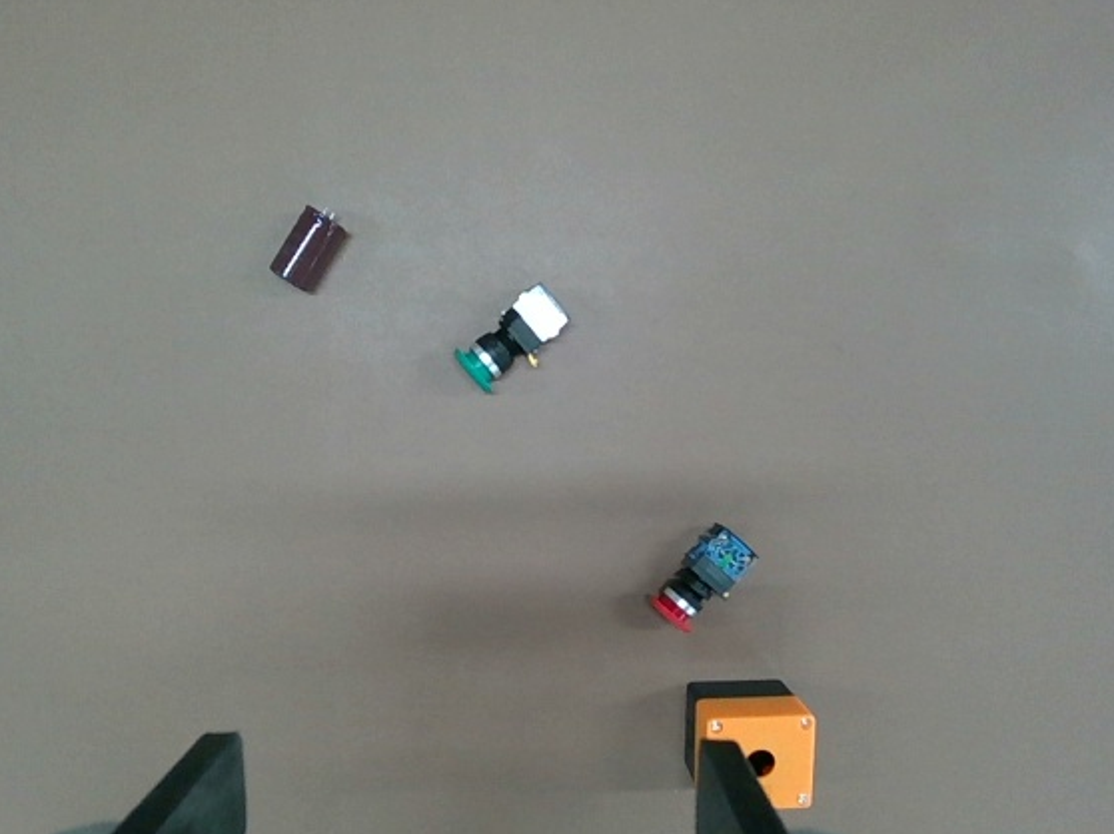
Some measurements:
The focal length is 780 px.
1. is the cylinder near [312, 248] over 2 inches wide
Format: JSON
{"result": false}
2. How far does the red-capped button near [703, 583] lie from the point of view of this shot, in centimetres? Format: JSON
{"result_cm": 56}
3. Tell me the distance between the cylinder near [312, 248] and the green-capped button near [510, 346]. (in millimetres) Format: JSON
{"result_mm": 147}
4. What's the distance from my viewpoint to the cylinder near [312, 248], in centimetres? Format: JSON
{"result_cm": 52}
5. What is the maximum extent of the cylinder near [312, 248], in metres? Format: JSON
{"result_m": 0.05}
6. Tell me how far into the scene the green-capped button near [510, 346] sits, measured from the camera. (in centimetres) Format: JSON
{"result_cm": 54}
